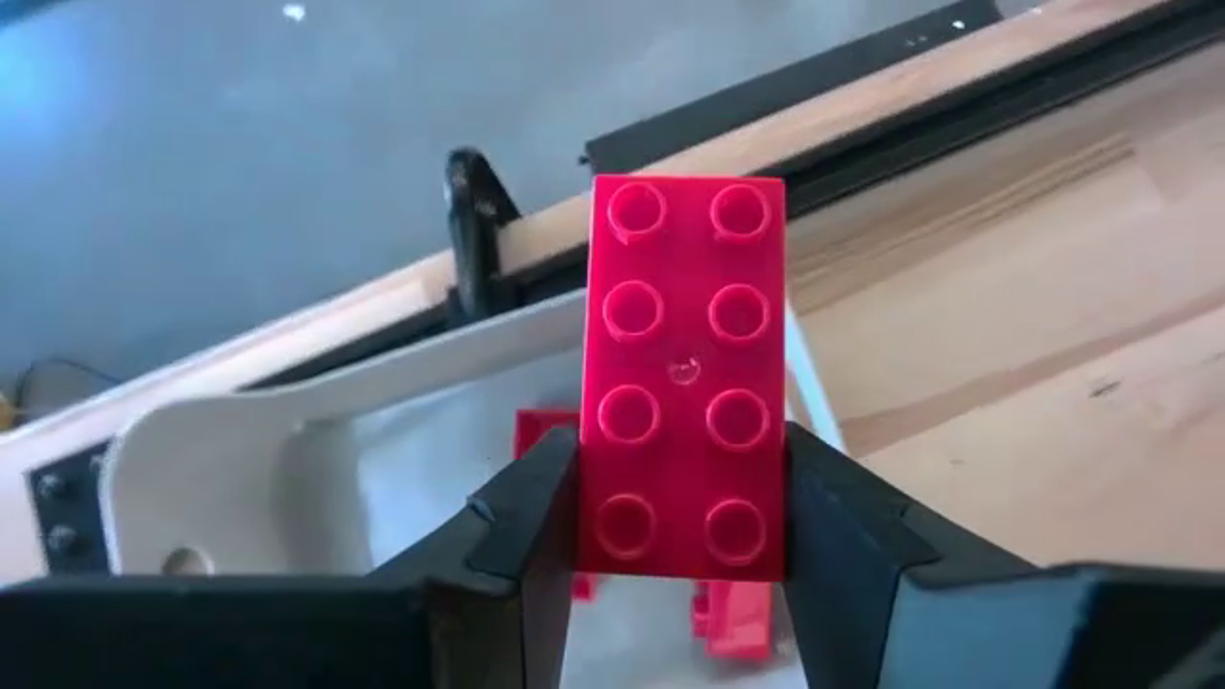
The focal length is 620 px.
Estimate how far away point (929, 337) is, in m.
0.241
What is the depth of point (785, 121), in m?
0.255
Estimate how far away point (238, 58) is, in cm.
129.7
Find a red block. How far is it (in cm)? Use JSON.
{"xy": [682, 362], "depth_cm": 9.6}
